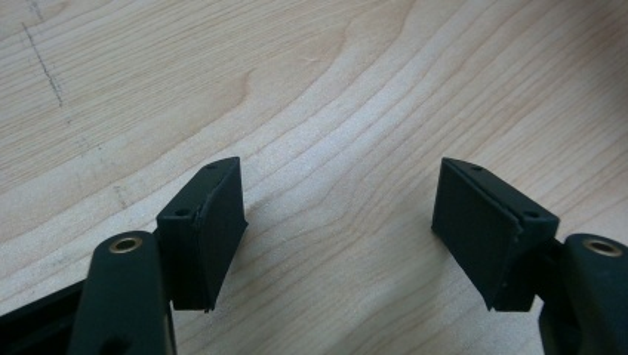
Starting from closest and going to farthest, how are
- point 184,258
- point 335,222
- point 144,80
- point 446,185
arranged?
point 184,258
point 446,185
point 335,222
point 144,80

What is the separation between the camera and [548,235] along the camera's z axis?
67 millimetres

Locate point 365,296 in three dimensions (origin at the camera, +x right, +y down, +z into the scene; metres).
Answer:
(0.017, 0.039, 0.104)

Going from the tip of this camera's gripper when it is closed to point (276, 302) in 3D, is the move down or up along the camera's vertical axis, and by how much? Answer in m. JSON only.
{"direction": "down", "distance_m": 0.033}

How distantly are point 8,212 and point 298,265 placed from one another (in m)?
0.105

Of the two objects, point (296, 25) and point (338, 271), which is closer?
point (338, 271)

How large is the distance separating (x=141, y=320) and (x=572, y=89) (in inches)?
7.00

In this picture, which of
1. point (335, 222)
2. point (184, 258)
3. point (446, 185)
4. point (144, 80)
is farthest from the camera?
point (144, 80)

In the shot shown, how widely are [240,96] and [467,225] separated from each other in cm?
10.1

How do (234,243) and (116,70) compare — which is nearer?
(234,243)

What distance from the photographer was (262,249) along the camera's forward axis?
0.362 ft

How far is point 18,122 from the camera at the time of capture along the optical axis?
0.128m

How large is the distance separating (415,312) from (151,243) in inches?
3.18

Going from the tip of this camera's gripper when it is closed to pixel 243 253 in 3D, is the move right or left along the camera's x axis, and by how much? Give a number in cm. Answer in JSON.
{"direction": "left", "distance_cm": 3.4}

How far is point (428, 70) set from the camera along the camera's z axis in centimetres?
14.4

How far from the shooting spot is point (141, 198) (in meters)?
0.117

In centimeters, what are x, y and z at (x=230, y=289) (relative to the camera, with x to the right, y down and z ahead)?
(-2.7, 3.6, 10.5)

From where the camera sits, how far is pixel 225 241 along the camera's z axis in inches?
3.27

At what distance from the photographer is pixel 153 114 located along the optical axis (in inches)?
5.21

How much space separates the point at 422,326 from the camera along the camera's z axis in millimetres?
101

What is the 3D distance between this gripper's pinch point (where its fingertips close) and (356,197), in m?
0.008

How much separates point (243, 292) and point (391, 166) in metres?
0.070

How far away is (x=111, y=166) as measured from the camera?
0.122 meters

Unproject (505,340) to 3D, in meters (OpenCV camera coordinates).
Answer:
(0.060, 0.051, 0.099)

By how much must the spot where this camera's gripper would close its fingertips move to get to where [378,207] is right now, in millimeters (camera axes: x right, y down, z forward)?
(14, 3, 4)

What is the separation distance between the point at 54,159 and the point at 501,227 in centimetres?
15.2

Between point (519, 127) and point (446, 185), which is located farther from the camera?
point (519, 127)
